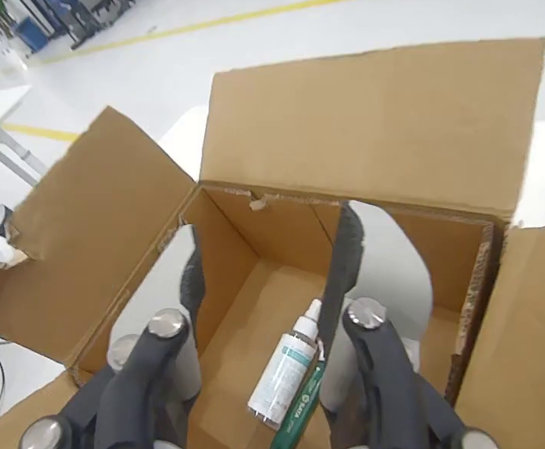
How far does the camera sit from pixel (69,33)? Reply in plain English.
The scene depth at pixel (69,33) is 483.1cm.

How far off is pixel (242,106) from pixel (310,202)? Reply in plain English.
The real-world distance between pixel (310,202) and pixel (242,106) is approximately 13.1cm.

distance from pixel (447,27) to pixel (69,33)? Reply in plain English.
The estimated distance from pixel (69,33) to pixel (447,27) is 503.7cm.

Guess how far pixel (7,373) is from the lens. Reply in plain English.
From the lens, pixel (7,373) is about 154.7cm away.

what is distance of pixel (447,27) to the camera
Reply in plain English.
The estimated depth of pixel (447,27) from the camera is 162.6cm.

